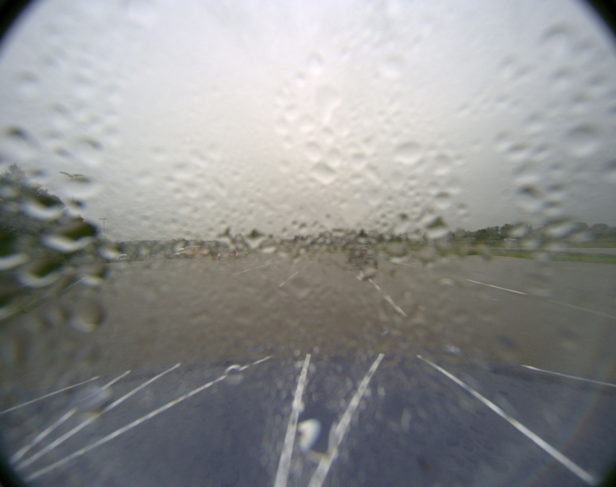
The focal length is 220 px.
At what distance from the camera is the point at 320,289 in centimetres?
802

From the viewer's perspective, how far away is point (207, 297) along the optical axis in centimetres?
734

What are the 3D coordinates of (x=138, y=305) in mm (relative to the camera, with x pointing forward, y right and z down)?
(6513, -5135, 1792)

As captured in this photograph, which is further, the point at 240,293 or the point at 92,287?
the point at 92,287

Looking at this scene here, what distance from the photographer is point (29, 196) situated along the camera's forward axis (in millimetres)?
12213

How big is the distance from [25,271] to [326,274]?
15.0m

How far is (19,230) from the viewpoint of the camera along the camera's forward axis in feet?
38.6

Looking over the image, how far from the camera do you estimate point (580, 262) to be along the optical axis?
490 inches

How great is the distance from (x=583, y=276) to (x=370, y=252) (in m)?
10.9

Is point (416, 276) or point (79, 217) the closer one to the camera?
point (416, 276)

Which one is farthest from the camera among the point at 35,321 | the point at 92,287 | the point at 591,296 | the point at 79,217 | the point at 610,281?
the point at 79,217

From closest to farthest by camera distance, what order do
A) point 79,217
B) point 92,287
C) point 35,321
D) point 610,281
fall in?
1. point 35,321
2. point 610,281
3. point 92,287
4. point 79,217

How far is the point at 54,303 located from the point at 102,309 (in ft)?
8.72

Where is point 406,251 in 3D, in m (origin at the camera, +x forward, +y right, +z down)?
(29.36, 13.13, 0.73)

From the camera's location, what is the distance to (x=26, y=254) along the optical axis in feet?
36.9

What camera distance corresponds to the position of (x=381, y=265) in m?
17.5

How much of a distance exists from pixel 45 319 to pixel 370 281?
10.1 metres

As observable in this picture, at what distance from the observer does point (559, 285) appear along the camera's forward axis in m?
7.20

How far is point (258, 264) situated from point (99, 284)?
1053cm

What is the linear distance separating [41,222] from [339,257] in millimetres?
24913

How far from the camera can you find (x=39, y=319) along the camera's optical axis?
213 inches

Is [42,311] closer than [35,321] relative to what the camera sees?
No

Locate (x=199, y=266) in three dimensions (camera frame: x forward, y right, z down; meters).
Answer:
(19.51, -9.92, 1.82)
